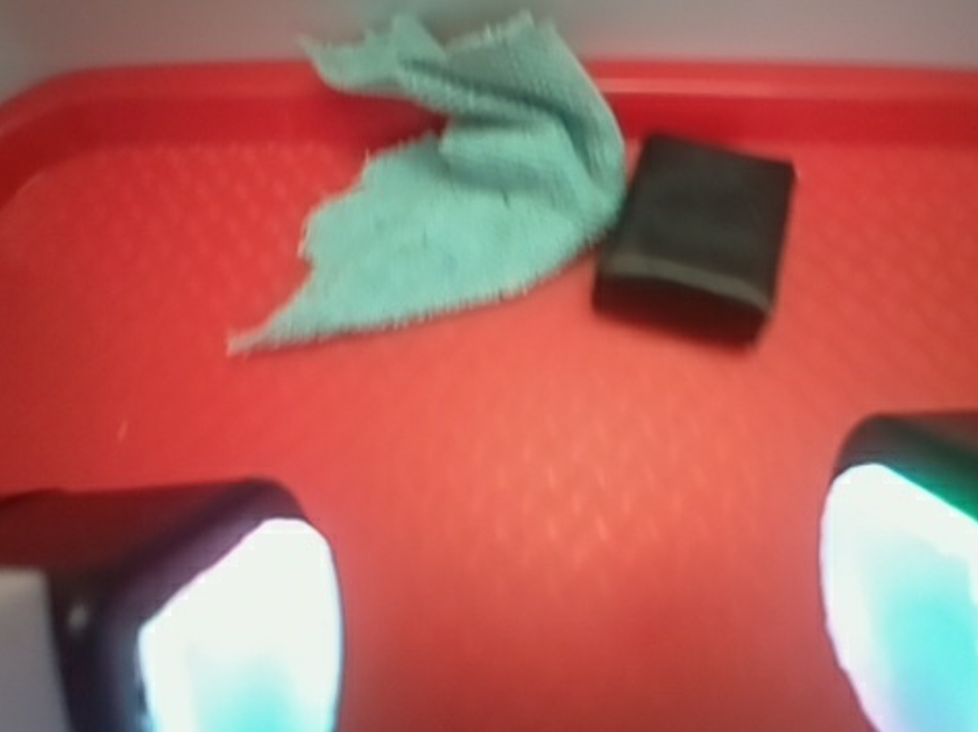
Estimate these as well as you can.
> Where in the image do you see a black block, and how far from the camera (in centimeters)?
(699, 238), 16 centimetres
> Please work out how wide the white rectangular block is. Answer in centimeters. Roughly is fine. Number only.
no white rectangular block in view
